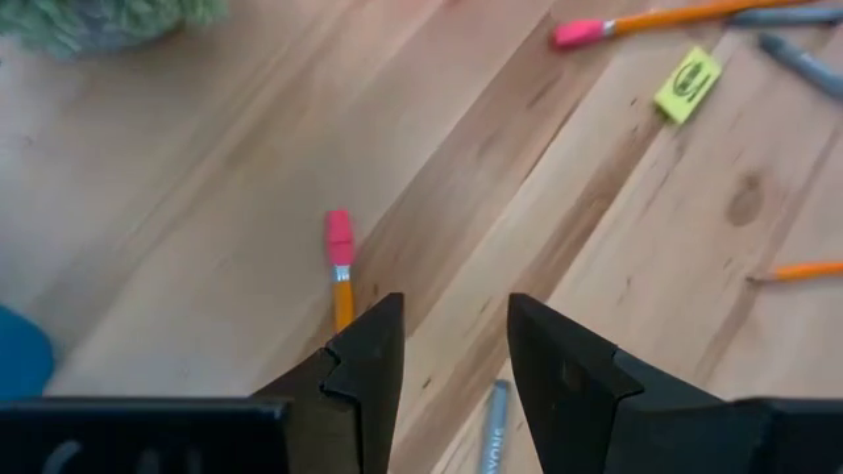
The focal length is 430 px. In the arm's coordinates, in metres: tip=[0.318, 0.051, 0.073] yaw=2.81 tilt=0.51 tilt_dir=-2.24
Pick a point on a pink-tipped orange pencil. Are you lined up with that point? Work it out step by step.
Pink-tipped orange pencil: pixel (340, 270)
Spot straight below the gripper: (412, 306)
Gap right in the picture: about -0.033 m
Gap up in the picture: about 0.016 m
Picture right, in the arm's axes = (cos(yaw), sin(yaw)) = (cos(2.81), sin(2.81)) = (-0.946, 0.326)
Picture up, in the arm's axes = (-sin(yaw), cos(yaw)) = (-0.326, -0.946)
Move = gap right * picture right + gap up * picture up = -0.033 * (-0.946, 0.326) + 0.016 * (-0.326, -0.946) = (0.026, -0.026) m
Goal = tip + move = (0.318, 0.051) + (0.026, -0.026) = (0.344, 0.025) m
Distance to move = sqrt(0.026^2 + (-0.026)^2) = 0.037 m
Lined up (within 0.02 m)? 0.037 >= 0.02, so no
